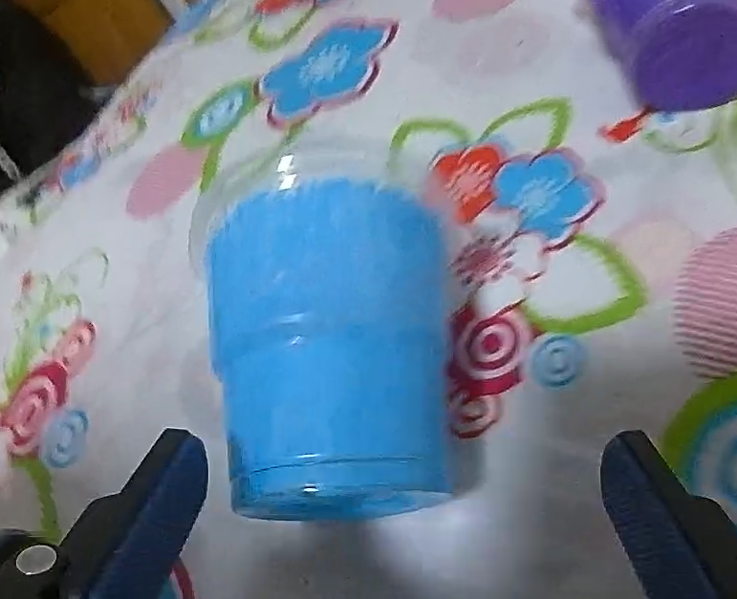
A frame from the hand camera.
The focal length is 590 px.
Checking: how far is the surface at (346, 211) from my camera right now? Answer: 5.3 in.
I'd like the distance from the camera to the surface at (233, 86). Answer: 13.5 in.
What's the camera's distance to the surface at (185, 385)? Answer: 8.5 in.
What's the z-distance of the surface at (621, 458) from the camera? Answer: 3.9 in.
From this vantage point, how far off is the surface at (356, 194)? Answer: 5.4 in.
